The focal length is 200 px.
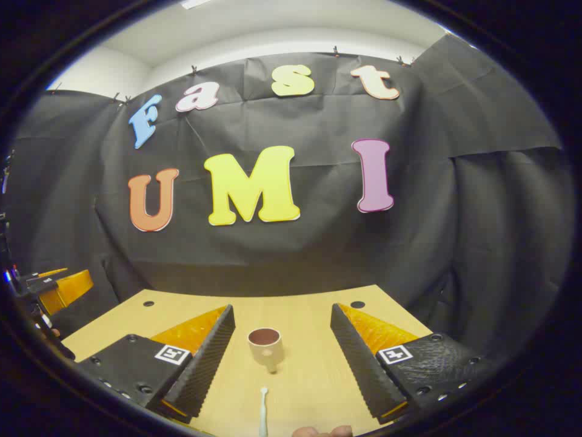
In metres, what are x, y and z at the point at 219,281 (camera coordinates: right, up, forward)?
(-0.296, -0.289, 0.750)

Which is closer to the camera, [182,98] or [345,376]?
[345,376]

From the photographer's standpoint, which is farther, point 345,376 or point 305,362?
point 305,362

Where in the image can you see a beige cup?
[266, 346]

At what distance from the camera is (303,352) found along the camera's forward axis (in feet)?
1.272

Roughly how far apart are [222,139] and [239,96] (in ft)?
0.882

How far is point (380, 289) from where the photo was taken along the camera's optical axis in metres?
0.691

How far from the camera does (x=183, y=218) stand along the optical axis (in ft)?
2.413

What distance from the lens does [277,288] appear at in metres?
0.750

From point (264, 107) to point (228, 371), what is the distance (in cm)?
101.8

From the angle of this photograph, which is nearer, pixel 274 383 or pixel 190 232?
pixel 274 383

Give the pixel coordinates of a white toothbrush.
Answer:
(262, 413)

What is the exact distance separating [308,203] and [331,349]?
1.726 feet

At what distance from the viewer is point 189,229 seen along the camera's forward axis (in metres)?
0.734

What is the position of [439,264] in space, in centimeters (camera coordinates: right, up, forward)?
(66.8, -21.0, 68.7)

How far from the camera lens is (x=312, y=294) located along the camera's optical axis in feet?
2.415

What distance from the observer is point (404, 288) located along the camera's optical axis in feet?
2.355

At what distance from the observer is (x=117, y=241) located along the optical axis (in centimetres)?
74.5

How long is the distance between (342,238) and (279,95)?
728mm
